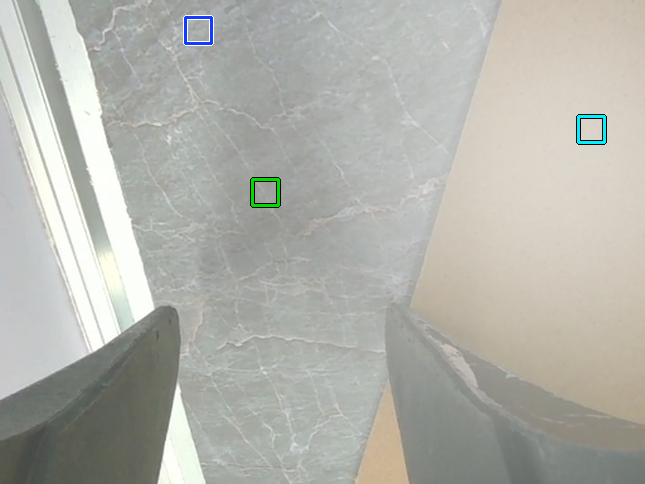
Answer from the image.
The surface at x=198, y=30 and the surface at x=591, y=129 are 3.7 inches apart.
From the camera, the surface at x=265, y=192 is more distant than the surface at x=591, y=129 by 1.2 inches.
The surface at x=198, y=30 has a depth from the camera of 5.3 inches.
